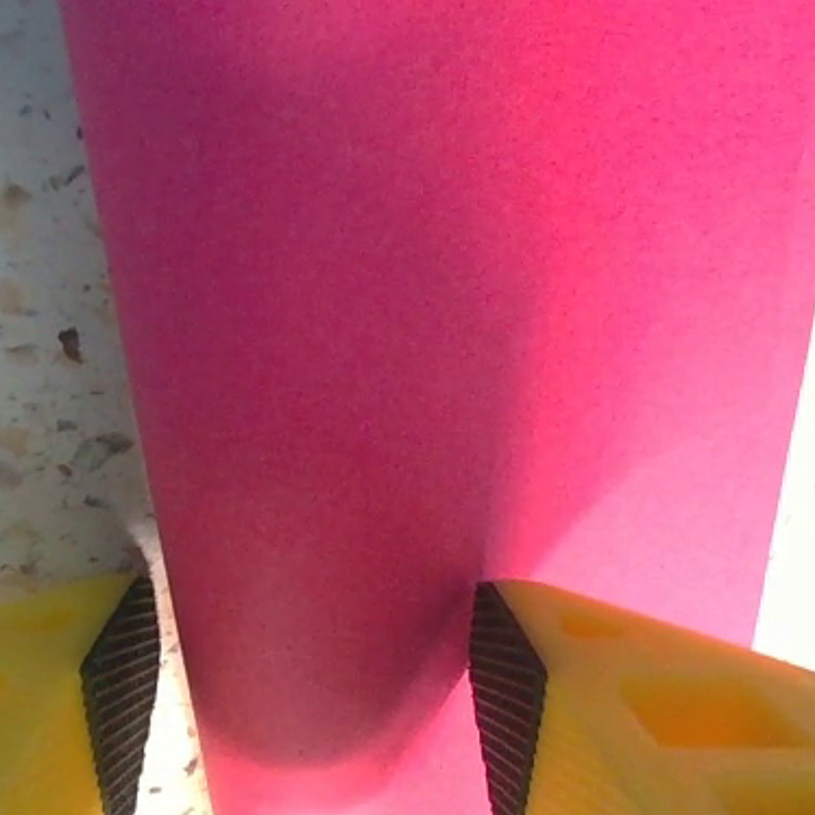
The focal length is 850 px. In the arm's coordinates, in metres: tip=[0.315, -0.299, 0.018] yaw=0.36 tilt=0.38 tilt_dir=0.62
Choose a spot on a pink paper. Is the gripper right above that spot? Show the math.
Pink paper: pixel (465, 77)
Spot straight below the gripper: (304, 599)
Offset right in the image ≈ 0.017 m
Offset up in the image ≈ 0.056 m
Image right, in the arm's axes = (cos(yaw), sin(yaw)) = (cos(0.36), sin(0.36)) = (0.936, 0.352)
Image up, in the arm's axes = (-sin(yaw), cos(yaw)) = (-0.352, 0.936)
Move = offset right × image right + offset up × image up = 0.017 × (0.936, 0.352) + 0.056 × (-0.352, 0.936) = (-0.004, 0.058) m
Target = tip + move = (0.315, -0.299) + (-0.004, 0.058) = (0.311, -0.241) m
Length of the move = √((-0.004)² + 0.058²) = 0.058 m
Lined up (within 0.02 m)? 0.058 ≥ 0.02, so no
